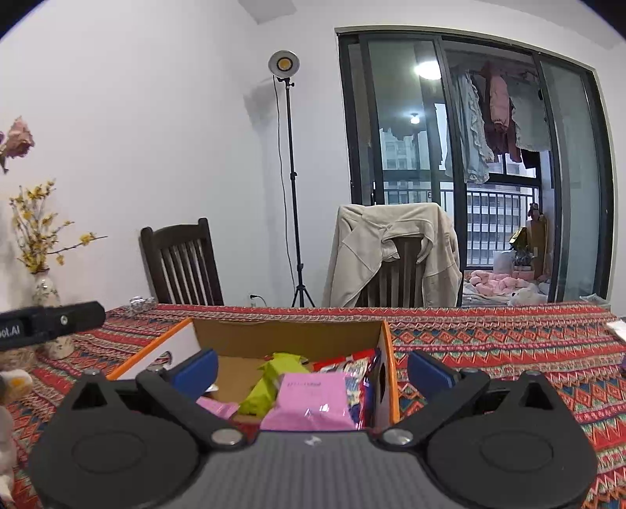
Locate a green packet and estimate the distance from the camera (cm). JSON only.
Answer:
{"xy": [270, 384], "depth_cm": 34.9}

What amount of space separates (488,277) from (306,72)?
114.25 inches

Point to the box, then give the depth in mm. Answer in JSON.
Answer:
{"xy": [282, 333], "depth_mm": 449}

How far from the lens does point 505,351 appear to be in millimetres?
403

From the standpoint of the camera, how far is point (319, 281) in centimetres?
191.7

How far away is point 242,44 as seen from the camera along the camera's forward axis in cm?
143.2

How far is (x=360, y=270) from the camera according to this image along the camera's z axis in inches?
46.15

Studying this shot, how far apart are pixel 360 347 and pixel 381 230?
796 millimetres

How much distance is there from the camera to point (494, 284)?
2838 mm

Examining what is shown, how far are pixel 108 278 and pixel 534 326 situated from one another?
111.3 cm

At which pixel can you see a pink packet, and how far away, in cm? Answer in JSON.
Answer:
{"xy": [313, 399], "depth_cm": 23.6}

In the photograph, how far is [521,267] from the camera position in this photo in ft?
9.921

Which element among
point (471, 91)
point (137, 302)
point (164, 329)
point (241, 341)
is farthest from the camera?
point (471, 91)

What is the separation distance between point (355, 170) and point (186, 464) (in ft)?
6.688

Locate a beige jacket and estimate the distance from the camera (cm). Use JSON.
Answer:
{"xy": [391, 250], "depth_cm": 113.6}

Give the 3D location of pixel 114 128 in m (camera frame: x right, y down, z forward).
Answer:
(-0.649, -0.501, 0.681)

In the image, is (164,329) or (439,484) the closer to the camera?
(439,484)

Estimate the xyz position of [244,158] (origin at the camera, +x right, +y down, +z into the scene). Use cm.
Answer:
(-42.1, -75.2, 161.6)

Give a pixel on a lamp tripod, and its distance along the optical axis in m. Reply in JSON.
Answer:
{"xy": [295, 210], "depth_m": 1.745}

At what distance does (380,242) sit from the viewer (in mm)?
1144

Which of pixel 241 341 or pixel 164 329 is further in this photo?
pixel 164 329

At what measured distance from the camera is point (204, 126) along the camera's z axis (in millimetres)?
1193
